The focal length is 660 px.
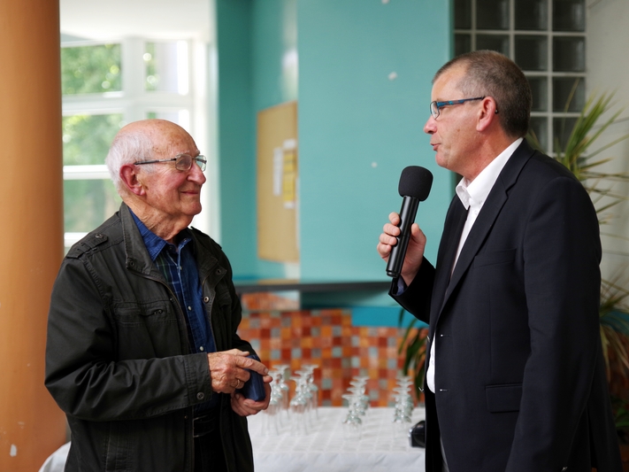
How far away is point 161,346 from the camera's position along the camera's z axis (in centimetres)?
158

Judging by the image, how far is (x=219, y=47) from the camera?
219 inches

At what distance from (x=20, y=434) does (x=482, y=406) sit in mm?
1616

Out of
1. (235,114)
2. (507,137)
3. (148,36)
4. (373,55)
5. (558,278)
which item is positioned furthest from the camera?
(148,36)

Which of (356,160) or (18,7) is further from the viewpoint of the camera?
(356,160)

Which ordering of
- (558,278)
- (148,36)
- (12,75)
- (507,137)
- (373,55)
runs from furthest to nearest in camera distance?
(148,36)
(373,55)
(12,75)
(507,137)
(558,278)

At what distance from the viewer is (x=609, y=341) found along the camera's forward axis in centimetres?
338

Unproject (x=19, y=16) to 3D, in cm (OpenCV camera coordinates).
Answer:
(-100, -74, 225)

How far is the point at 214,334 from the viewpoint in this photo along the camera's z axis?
1701mm

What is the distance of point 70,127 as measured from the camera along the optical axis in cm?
798

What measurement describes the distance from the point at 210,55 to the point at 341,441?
219 inches

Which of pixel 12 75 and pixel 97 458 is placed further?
pixel 12 75

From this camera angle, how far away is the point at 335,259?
4092 mm

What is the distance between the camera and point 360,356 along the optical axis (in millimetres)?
3999

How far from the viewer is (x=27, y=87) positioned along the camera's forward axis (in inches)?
89.2

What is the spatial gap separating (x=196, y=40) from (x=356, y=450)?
609cm

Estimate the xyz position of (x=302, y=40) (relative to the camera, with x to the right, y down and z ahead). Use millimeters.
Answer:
(-72, -1224, 4116)

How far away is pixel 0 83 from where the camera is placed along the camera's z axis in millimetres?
2219

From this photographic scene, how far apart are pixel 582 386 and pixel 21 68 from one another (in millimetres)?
2000

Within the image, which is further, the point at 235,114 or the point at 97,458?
the point at 235,114

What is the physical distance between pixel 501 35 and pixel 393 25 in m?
0.73

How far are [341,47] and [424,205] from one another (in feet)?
3.66

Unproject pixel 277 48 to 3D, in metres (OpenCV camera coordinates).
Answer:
(-0.28, -1.42, 4.98)
